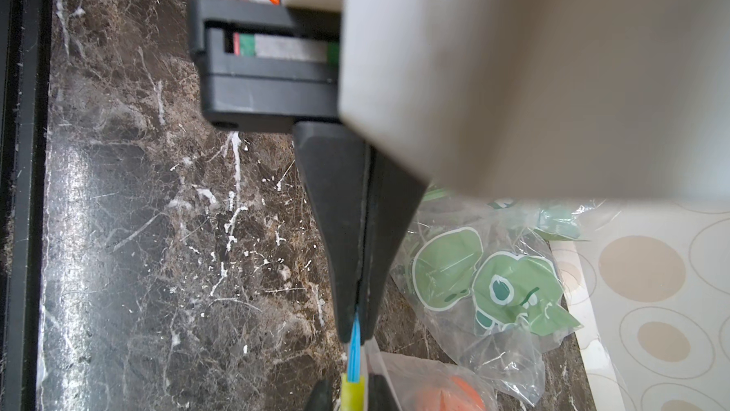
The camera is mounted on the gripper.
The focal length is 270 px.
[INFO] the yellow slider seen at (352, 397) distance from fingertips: 0.007 m
